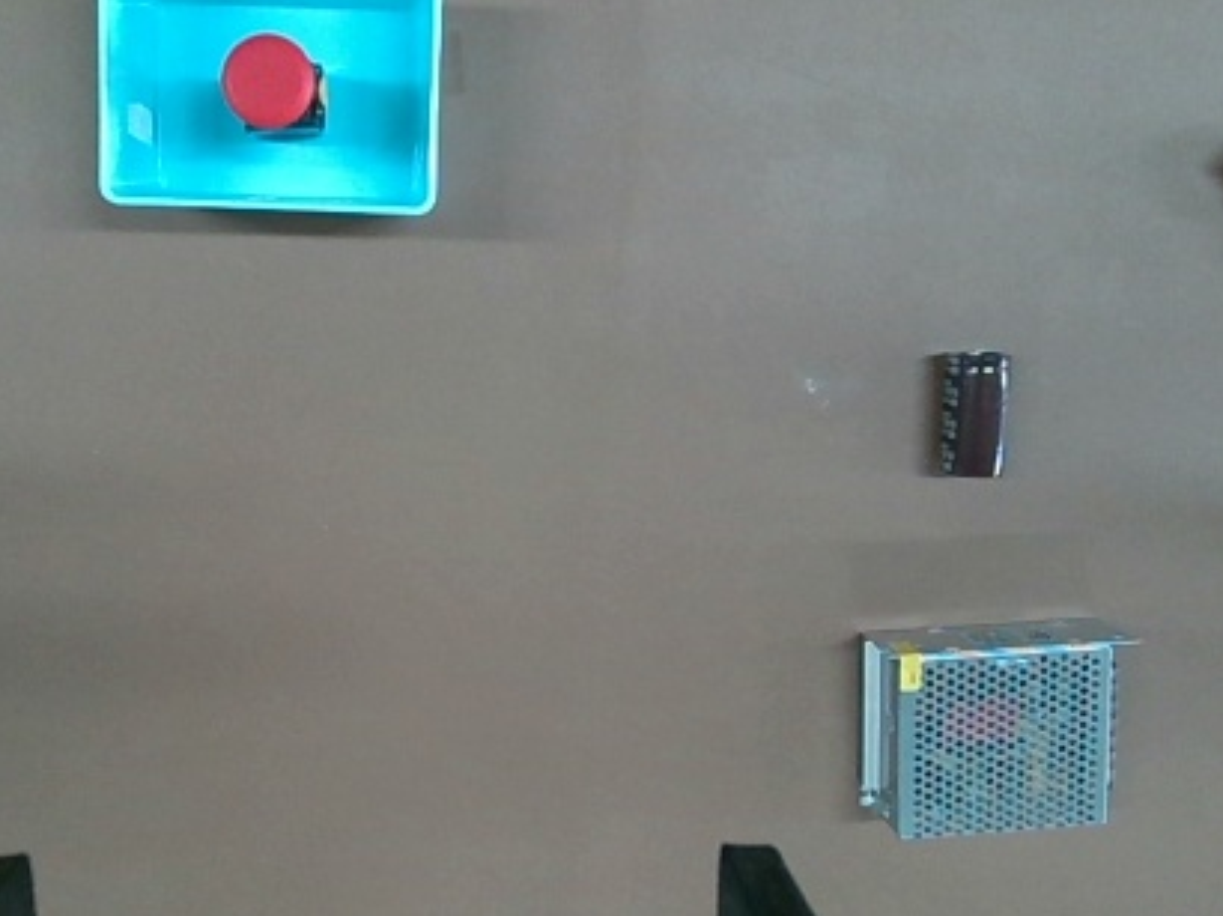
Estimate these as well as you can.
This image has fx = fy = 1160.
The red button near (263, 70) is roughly 38 millimeters across.
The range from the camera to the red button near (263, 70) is 479 millimeters.
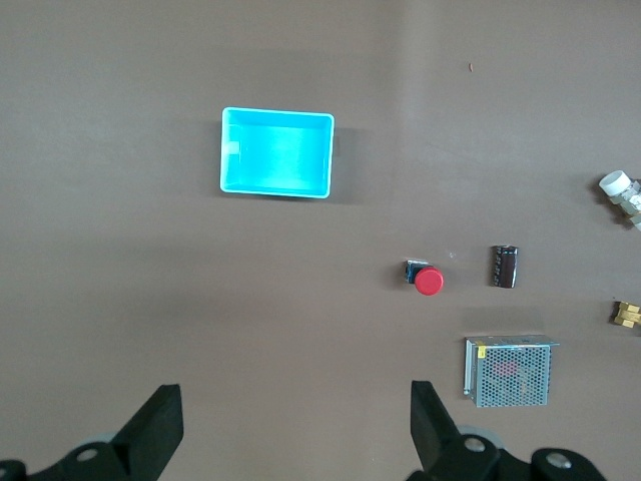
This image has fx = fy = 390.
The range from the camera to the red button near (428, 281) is 523 millimeters.
